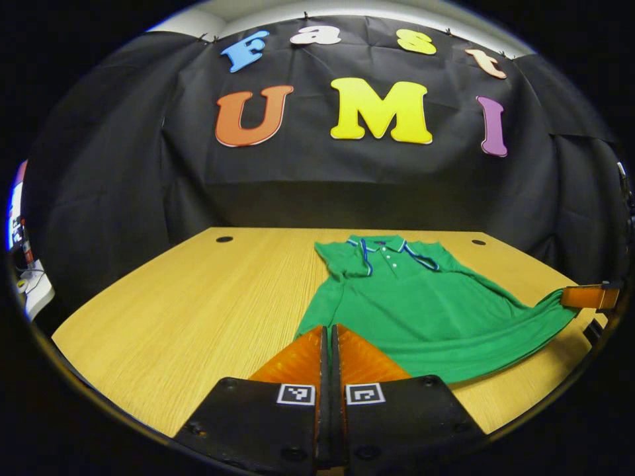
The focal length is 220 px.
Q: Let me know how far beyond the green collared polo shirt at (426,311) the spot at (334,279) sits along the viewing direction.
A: 9.3 cm
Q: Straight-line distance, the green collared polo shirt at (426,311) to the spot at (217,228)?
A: 66.8 cm
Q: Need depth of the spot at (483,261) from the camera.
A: 39.3 cm
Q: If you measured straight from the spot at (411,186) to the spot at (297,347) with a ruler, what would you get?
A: 62.9 cm
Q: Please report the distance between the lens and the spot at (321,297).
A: 29.5 cm
